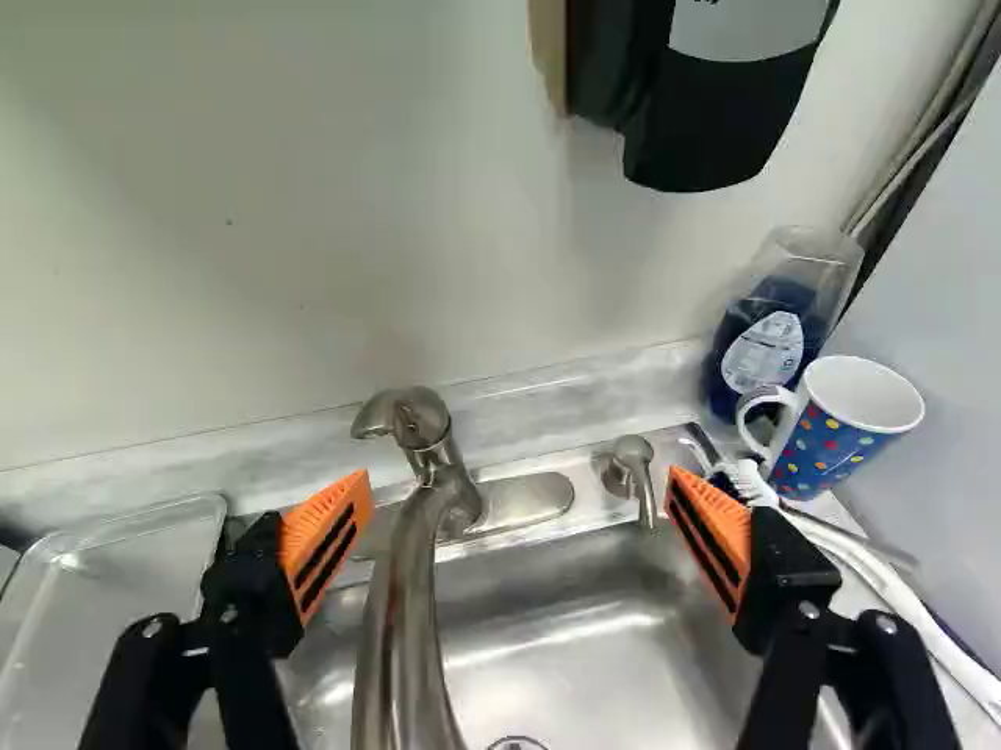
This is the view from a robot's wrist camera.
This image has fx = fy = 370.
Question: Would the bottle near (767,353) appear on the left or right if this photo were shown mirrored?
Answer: left

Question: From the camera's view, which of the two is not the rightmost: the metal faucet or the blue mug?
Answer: the metal faucet

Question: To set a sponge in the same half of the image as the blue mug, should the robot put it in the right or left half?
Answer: right

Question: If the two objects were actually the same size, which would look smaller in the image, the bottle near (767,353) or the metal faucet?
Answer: the bottle

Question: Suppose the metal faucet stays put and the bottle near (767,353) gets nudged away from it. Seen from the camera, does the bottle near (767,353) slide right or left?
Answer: right

